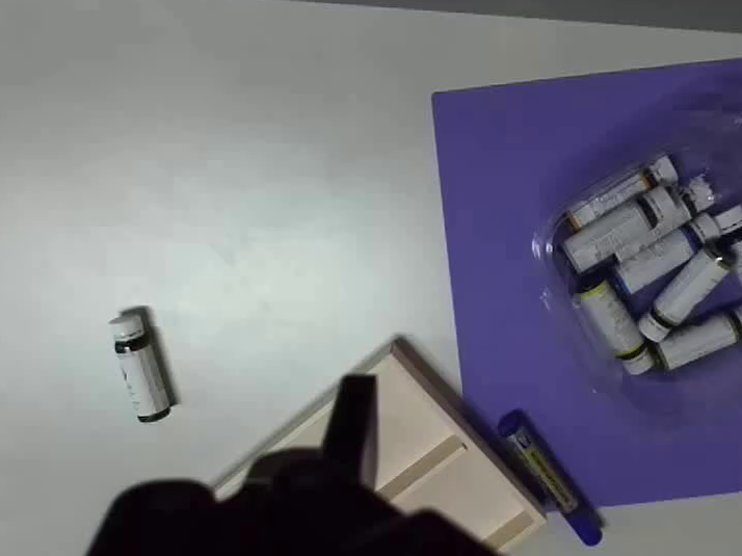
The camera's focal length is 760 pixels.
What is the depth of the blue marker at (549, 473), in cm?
61.8
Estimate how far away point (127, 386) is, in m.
0.574
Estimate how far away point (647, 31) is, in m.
0.497
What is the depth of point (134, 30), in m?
0.492
